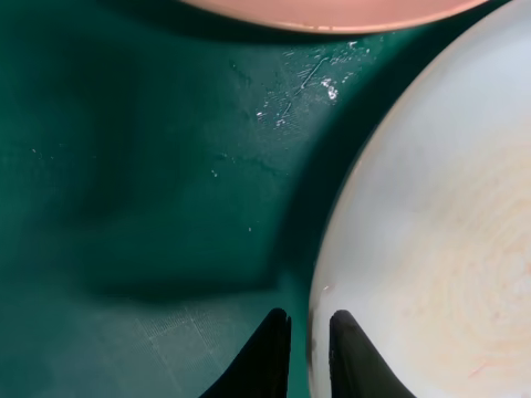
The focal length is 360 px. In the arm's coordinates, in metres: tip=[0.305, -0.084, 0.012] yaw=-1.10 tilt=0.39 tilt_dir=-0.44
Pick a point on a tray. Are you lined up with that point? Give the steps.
Tray: pixel (121, 166)
Spot straight below the gripper: (291, 298)
Offset right in the image ≈ -0.044 m
Offset up in the image ≈ 0.042 m
Image right, in the arm's axes = (cos(yaw), sin(yaw)) = (cos(-1.10), sin(-1.10)) = (0.454, -0.891)
Image up, in the arm's axes = (-sin(yaw), cos(yaw)) = (0.891, 0.454)
Move = offset right × image right + offset up × image up = -0.044 × (0.454, -0.891) + 0.042 × (0.891, 0.454) = (0.017, 0.058) m
Target = tip + move = (0.305, -0.084) + (0.017, 0.058) = (0.322, -0.026) m
Length of the move = √(0.017² + 0.058²) = 0.060 m
Lined up (within 0.02 m)? 0.060 ≥ 0.02, so no
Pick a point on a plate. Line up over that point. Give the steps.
Plate: pixel (487, 221)
Spot straight below the gripper: (291, 298)
Offset right in the image ≈ 0.068 m
Offset up in the image ≈ 0.021 m
Image right, in the arm's axes = (cos(yaw), sin(yaw)) = (cos(-1.10), sin(-1.10)) = (0.454, -0.891)
Image up, in the arm's axes = (-sin(yaw), cos(yaw)) = (0.891, 0.454)
Move = offset right × image right + offset up × image up = 0.068 × (0.454, -0.891) + 0.021 × (0.891, 0.454) = (0.050, -0.051) m
Target = tip + move = (0.305, -0.084) + (0.050, -0.051) = (0.355, -0.135) m
Length of the move = √(0.050² + (-0.051)²) = 0.071 m
Lined up before moving (within 0.02 m)? 0.071 ≥ 0.02, so no
